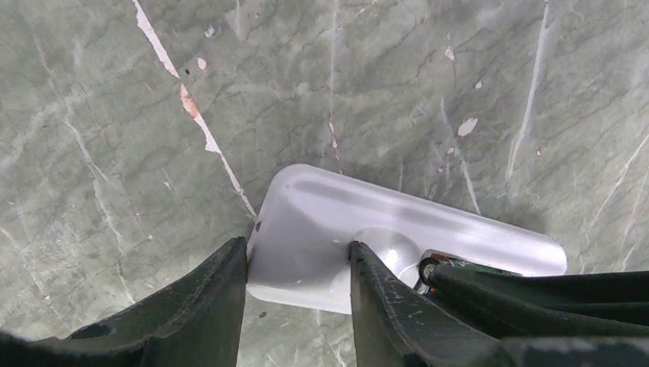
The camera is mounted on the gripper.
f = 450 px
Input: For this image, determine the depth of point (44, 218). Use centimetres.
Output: 13.5 cm.
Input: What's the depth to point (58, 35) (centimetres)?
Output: 11.8 cm.
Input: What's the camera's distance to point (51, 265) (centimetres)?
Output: 14.1 cm.
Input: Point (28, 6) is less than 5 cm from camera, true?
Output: No.
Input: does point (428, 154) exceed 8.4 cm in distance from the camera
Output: Yes.
